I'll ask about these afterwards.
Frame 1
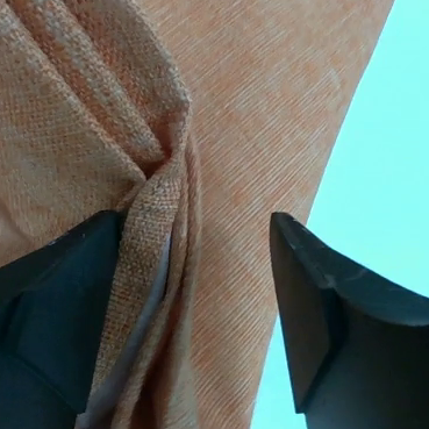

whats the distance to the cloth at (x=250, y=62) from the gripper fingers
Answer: 9.1 centimeters
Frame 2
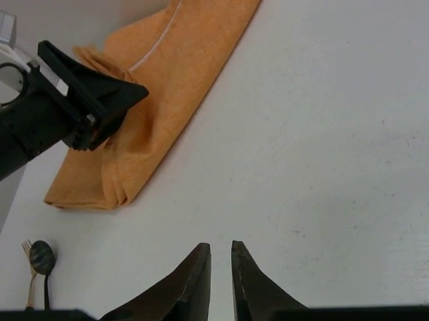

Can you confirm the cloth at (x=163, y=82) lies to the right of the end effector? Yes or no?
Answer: no
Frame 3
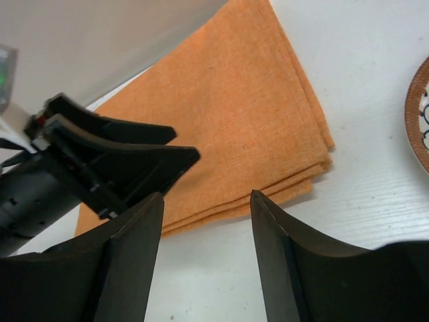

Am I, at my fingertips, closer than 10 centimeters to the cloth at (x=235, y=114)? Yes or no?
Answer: no
